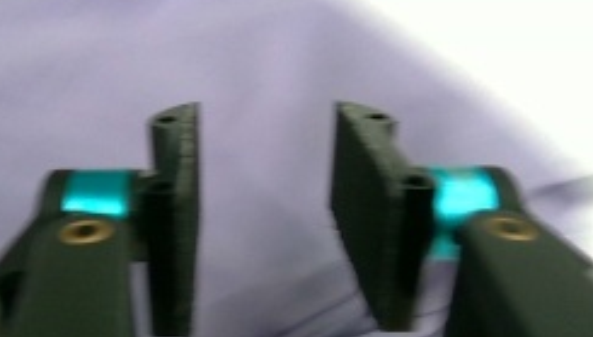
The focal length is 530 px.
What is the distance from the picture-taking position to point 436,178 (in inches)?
3.40

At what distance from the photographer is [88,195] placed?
0.081 m

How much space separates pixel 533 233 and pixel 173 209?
0.170 feet

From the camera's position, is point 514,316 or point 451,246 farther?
point 451,246

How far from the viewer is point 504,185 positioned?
87mm

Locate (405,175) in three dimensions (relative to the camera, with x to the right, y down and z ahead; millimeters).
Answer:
(17, 1, 86)

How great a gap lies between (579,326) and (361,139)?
49 millimetres

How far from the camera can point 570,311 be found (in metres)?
0.061

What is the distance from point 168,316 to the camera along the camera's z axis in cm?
9.0

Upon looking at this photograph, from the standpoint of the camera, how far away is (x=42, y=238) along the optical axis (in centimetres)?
6.9

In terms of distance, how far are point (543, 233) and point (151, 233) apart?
0.057 metres

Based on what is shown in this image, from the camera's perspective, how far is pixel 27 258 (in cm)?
7.0

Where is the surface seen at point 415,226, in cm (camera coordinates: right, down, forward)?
(1.8, 0.9, 8.5)

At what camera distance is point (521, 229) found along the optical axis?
76 mm

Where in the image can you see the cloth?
(13, 105)

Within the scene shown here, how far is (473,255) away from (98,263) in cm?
4.9
